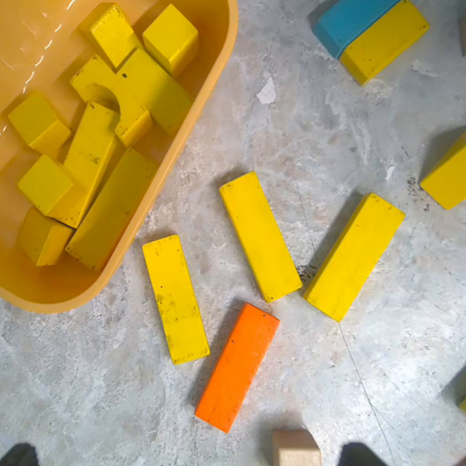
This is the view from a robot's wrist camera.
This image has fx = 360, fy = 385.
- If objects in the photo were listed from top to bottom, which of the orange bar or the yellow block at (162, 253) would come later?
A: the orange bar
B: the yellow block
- A
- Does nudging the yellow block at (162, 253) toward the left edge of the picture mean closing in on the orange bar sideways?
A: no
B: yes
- A
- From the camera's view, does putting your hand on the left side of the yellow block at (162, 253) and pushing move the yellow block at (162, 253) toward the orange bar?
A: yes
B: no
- A
